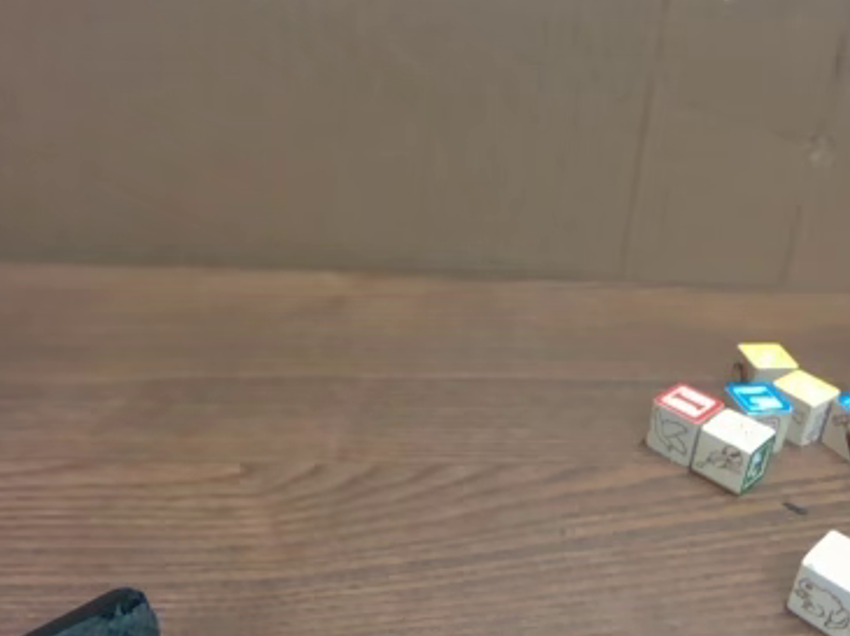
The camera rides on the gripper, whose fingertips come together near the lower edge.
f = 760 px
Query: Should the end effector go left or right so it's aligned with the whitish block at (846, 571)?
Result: right
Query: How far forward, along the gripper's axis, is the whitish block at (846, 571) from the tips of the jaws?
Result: 17.4 centimeters
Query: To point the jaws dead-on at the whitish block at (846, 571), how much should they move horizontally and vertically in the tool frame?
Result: 12.8 centimeters right, 14.4 centimeters down
